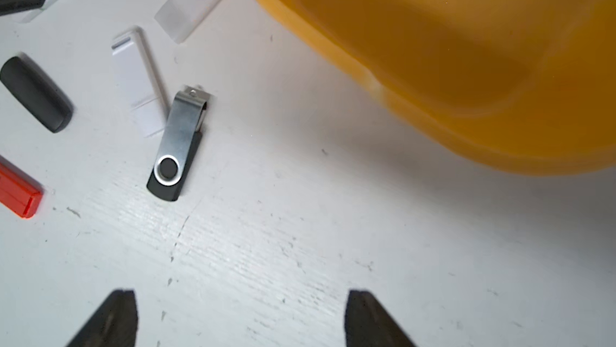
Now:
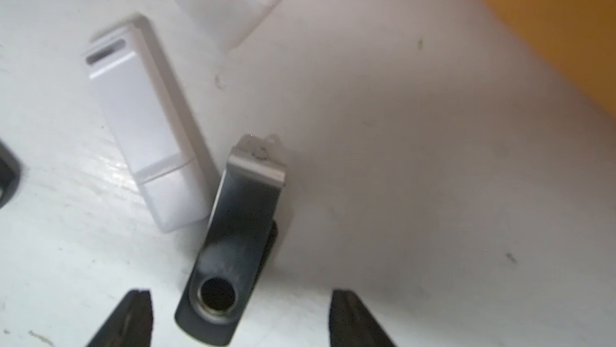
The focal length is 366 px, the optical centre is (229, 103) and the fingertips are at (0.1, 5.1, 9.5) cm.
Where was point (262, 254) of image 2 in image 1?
[191, 143]
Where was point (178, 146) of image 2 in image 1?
[153, 89]
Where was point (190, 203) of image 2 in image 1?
[156, 120]
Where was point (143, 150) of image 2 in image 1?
[135, 93]
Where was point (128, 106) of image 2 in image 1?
[130, 69]
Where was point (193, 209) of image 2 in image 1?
[157, 123]
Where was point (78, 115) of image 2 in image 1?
[105, 80]
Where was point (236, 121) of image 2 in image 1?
[182, 80]
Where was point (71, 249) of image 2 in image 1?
[95, 155]
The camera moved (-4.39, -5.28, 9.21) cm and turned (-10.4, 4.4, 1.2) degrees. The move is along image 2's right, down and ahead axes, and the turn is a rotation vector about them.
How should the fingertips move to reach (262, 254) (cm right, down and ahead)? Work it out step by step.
In image 1: (191, 143)
Lens distortion: small
Without the rotation = (191, 143) rotated by (10.4, -4.4, -1.2) degrees = (163, 77)
Parallax in y = 77 - 254 = -177 px
Pixels from centre = 77 - 103 = -26 px
Depth = (focal length * move down - pixels from centre * move ahead) / parallax = (366 * (-5.28) - (-26) * 9.21) / (-177) = (-1932.48 - (-239.46)) / (-177) = -1693.02 / (-177) = 9.6 cm
Right of the camera: about 0.9 cm
Down from the camera: about 3.7 cm
Offset = (right, down, depth) - fingertips = (0.9, 3.7, 9.6) - (0.1, 5.1, 9.5) = (0.8, -1.4, 0.1) cm
Between the fingers? maybe
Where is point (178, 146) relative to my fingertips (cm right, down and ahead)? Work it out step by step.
In image 1: (153, 89)
Lens distortion: small
Without the rotation = (153, 89) rotated by (10.4, -4.4, -1.2) degrees = (120, 22)
Parallax in y = 22 - 146 = -124 px
Pixels from centre = 22 - 103 = -81 px
Depth = (focal length * move down - pixels from centre * move ahead) / parallax = (366 * (-5.28) - (-81) * 9.21) / (-124) = (-1932.48 - (-746.01)) / (-124) = -1186.47 / (-124) = 9.6 cm
Right of the camera = (x - centre x) * depth / focal length = (178 - 229) * 9.6 / 366 = -1.3 cm
Down from the camera = (y - centre y) * depth / focal length = (146 - 103) * 9.6 / 366 = 1.1 cm
Offset = (right, down, depth) - fingertips = (-1.3, 1.1, 9.6) - (0.1, 5.1, 9.5) = (-1.4, -4.0, 0.1) cm
Between the fingers? no
